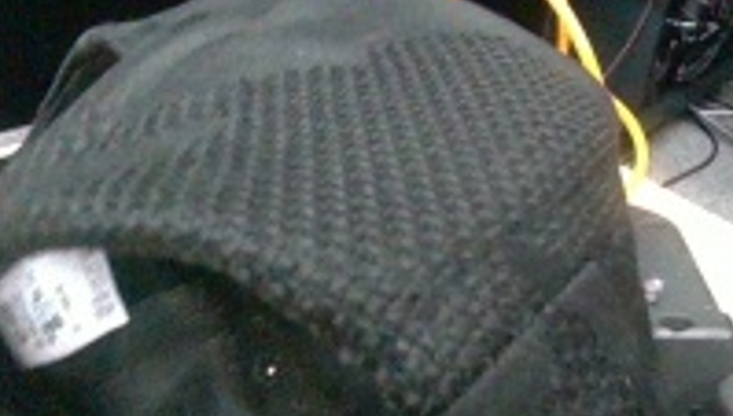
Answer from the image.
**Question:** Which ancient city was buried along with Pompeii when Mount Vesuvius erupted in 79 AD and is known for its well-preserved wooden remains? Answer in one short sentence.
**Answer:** The city was Herculaneum.

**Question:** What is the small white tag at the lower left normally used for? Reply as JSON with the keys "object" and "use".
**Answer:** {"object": "white tag", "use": "giving information about the item it is attached to"}

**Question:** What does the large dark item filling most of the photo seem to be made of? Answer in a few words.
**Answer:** Textured, woven or knitted fabric

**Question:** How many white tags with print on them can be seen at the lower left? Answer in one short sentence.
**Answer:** There is one white tag.

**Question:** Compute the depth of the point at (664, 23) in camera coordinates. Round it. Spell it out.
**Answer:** One hundred seventy-one centimetres

